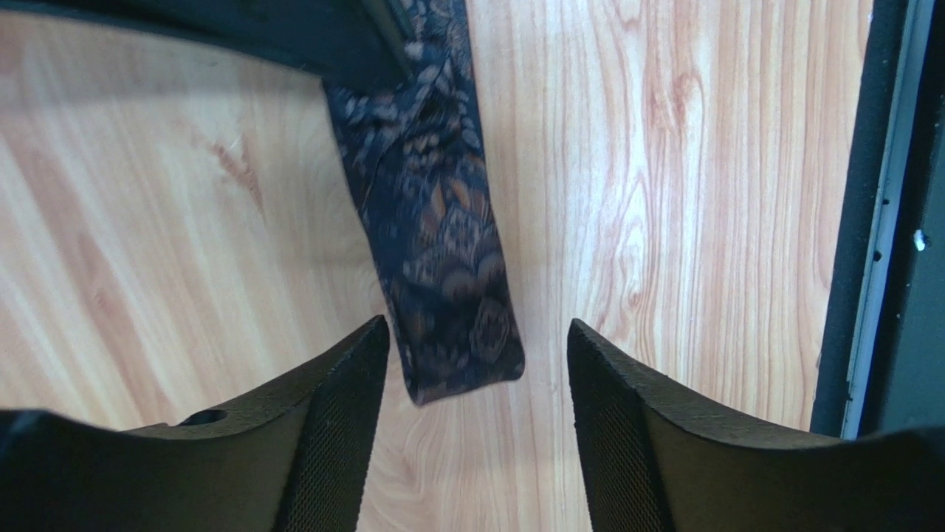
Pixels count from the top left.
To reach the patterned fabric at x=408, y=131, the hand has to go left.
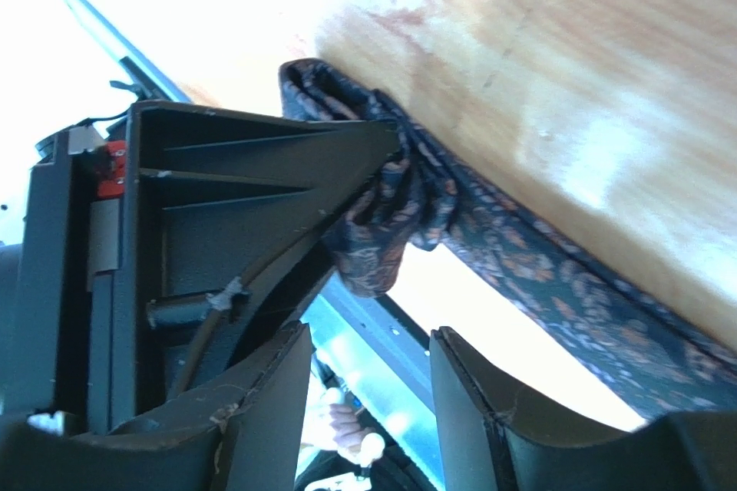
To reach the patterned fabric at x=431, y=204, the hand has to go right.
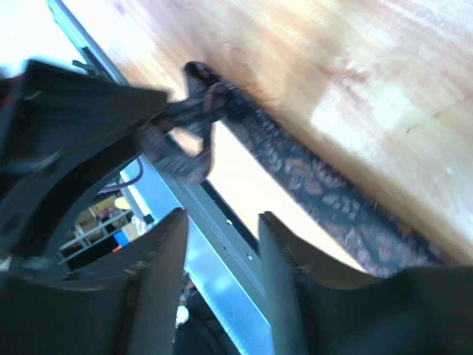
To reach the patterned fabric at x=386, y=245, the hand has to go right.
